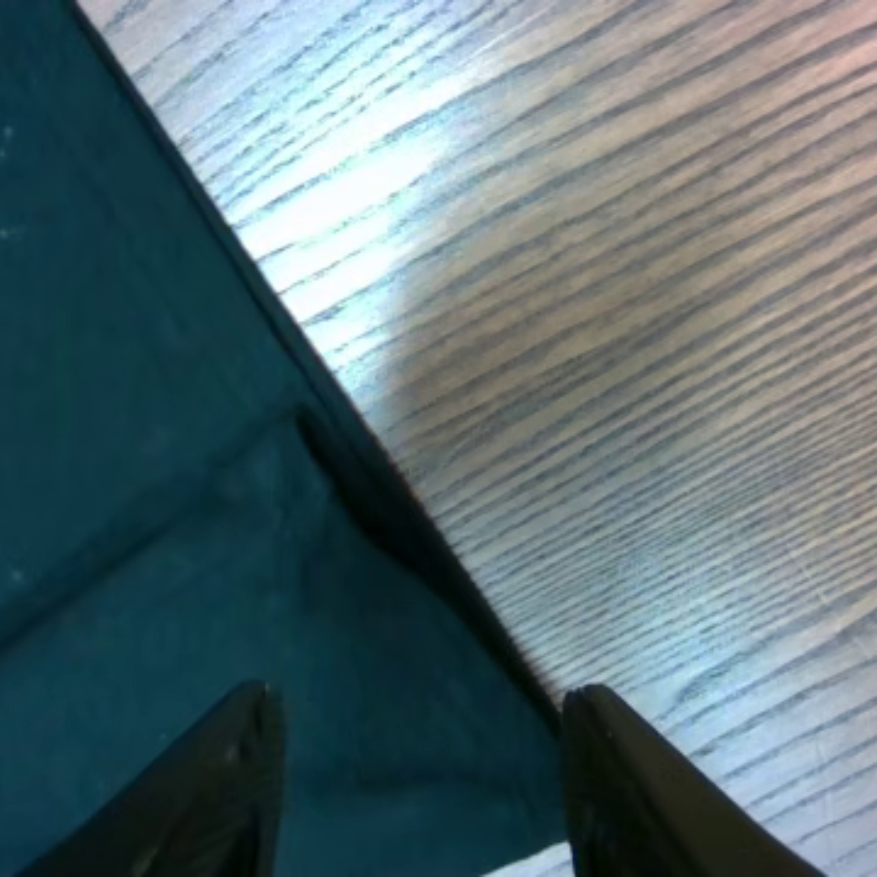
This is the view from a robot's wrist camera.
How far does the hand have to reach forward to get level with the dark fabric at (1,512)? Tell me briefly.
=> Estimated 109mm.
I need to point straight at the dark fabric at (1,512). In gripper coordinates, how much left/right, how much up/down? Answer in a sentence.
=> Move the gripper 112mm to the left and 35mm down.
